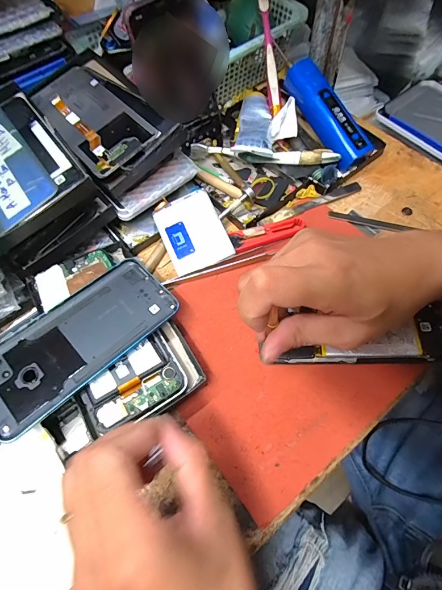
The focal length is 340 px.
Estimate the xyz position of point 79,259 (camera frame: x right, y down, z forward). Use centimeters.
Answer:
(-13.5, -3.4, 32.4)

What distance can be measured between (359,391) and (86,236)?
0.30 metres

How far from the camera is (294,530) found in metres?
0.30

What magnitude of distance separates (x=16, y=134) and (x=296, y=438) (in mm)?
376

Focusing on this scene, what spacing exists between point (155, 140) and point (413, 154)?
304 mm

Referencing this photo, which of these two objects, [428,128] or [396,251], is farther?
[428,128]

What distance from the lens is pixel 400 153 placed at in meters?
0.41

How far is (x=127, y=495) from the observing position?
149 millimetres

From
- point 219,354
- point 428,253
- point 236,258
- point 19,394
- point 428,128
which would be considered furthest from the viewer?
point 428,128

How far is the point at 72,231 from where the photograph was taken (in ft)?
1.10

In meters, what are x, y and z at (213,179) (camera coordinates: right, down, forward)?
(-0.008, -0.133, 0.391)

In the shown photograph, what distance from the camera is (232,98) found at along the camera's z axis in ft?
1.50

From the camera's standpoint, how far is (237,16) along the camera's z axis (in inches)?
17.56

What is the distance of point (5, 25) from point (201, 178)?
23.1 cm

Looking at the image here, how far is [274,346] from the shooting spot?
0.23 metres

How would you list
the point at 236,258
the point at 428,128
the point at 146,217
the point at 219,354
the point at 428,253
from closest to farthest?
the point at 428,253
the point at 219,354
the point at 236,258
the point at 146,217
the point at 428,128

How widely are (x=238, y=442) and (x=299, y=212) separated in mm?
241

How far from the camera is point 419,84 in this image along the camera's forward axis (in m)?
0.46

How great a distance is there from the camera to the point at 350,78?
1.854 ft

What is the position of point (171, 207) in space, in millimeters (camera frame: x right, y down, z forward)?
(-52, -92, 357)

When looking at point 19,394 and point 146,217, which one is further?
point 146,217

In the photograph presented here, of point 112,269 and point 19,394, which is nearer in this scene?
point 19,394

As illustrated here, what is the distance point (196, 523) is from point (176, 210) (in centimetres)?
27.9
